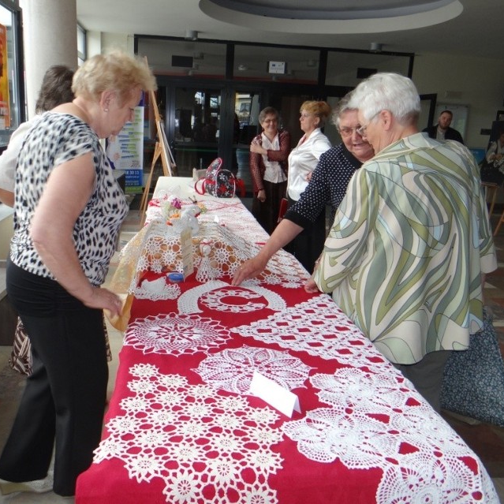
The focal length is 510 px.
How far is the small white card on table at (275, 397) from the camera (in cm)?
104.3
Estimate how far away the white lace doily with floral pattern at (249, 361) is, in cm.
121.1
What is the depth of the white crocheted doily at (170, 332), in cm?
139.0
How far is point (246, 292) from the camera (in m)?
1.707
